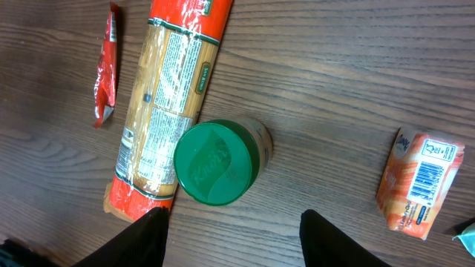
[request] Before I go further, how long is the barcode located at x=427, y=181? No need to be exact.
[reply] 3 cm
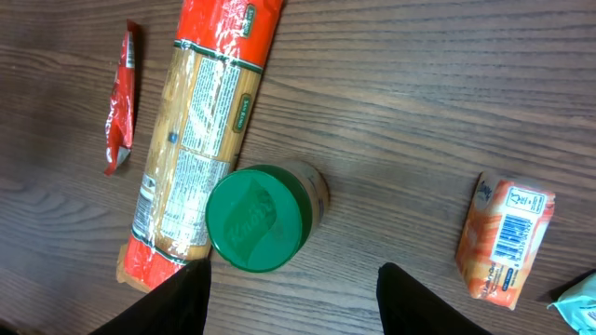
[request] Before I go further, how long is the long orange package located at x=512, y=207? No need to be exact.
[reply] 7 cm
